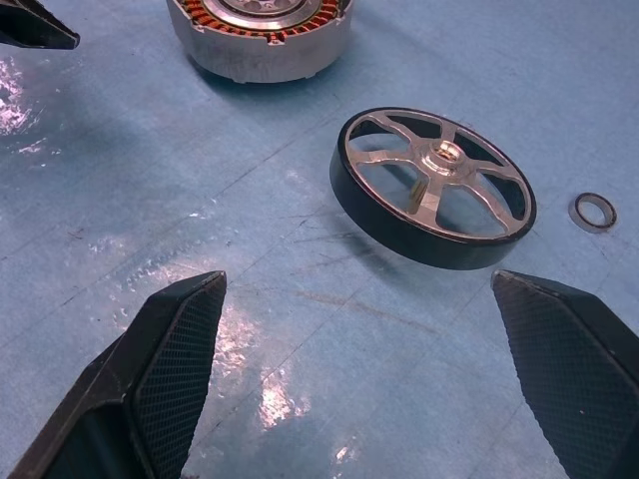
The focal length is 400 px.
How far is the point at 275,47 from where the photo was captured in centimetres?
19.7

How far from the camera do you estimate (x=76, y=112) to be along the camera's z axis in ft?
0.659

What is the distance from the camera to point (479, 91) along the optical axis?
243 millimetres

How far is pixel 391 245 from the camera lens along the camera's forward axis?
157 millimetres

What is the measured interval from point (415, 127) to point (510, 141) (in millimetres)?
64

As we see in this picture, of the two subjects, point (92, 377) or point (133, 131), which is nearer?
point (92, 377)

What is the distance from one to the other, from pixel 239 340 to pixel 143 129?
0.390ft

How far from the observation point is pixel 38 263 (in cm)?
16.3

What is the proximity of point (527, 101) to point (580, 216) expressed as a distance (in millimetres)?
85

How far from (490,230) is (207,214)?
135 millimetres

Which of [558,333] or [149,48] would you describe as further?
[149,48]

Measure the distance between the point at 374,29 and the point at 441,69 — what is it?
0.174 ft

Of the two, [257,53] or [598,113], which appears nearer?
[257,53]

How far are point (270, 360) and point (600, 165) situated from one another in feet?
0.702

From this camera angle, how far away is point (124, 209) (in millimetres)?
179

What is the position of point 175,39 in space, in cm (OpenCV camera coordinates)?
(-8.4, -12.1, 23.6)

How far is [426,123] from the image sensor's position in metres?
0.205

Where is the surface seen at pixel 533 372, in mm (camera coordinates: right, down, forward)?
(48, 29, 85)

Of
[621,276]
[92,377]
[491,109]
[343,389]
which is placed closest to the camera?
[92,377]

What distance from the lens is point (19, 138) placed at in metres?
0.192

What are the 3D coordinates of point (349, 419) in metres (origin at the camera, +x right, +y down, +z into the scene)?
(0.014, 0.069, 0.151)

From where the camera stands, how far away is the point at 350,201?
164 mm

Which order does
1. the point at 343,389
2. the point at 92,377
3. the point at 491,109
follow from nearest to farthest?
1. the point at 92,377
2. the point at 343,389
3. the point at 491,109
